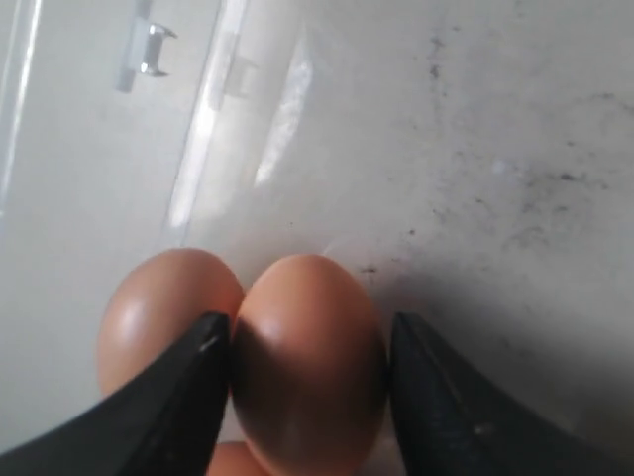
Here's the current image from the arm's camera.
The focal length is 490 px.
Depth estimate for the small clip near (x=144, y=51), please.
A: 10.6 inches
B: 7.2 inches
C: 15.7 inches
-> B
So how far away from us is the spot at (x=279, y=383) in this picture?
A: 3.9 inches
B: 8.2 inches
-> A
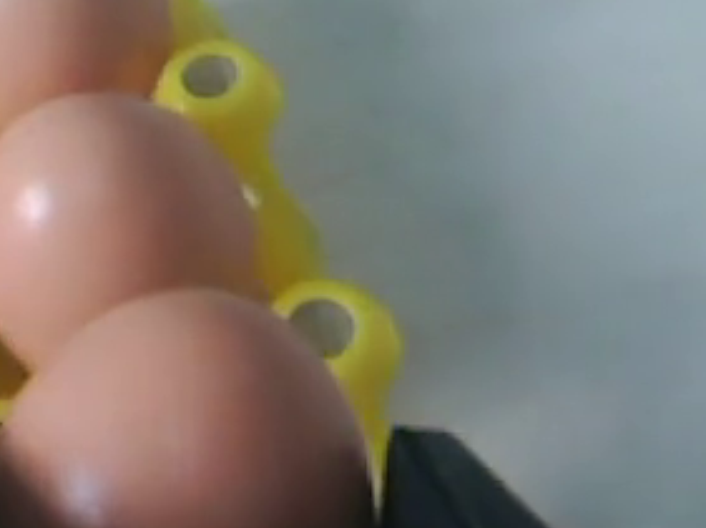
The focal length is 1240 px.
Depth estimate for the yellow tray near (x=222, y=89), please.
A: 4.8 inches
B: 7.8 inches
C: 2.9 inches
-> B
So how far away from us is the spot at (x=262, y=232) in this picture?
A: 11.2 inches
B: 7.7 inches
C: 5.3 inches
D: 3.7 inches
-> B
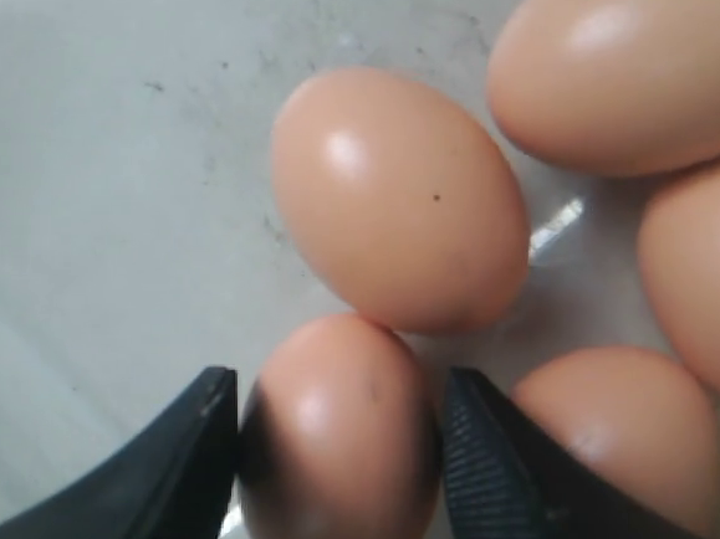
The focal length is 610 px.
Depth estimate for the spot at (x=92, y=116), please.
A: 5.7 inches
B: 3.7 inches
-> A
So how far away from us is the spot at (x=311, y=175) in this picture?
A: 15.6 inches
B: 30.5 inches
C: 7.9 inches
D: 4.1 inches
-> D
